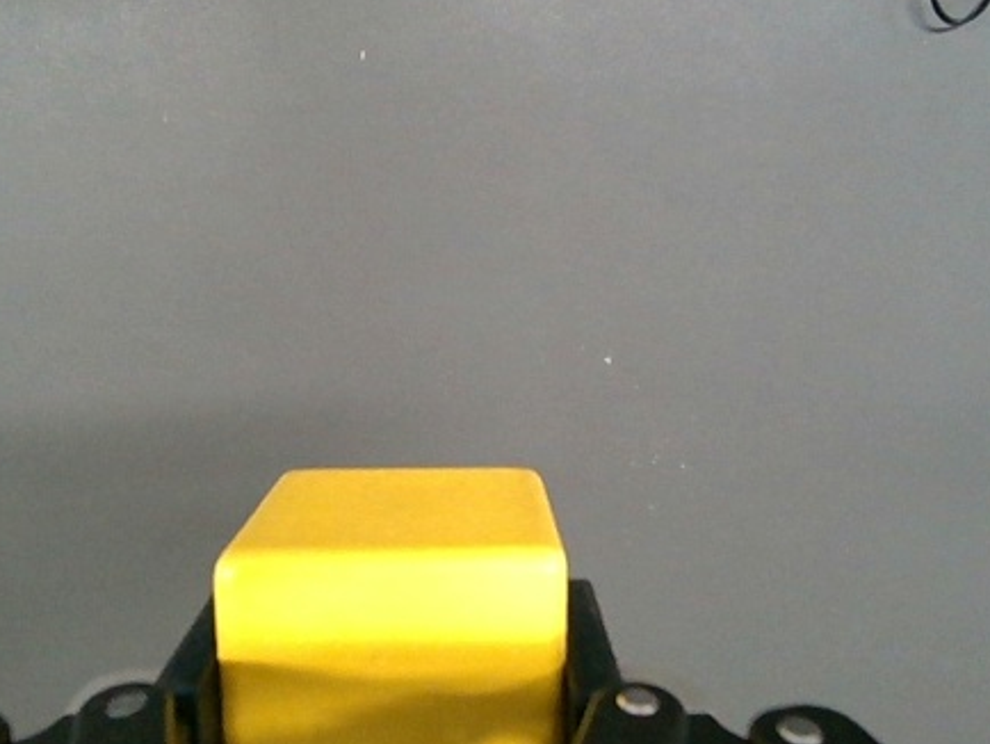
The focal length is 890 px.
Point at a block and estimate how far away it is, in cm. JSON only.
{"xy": [395, 621], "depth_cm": 11.9}
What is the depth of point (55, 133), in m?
0.523
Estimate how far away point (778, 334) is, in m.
0.547
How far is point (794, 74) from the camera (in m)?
0.515
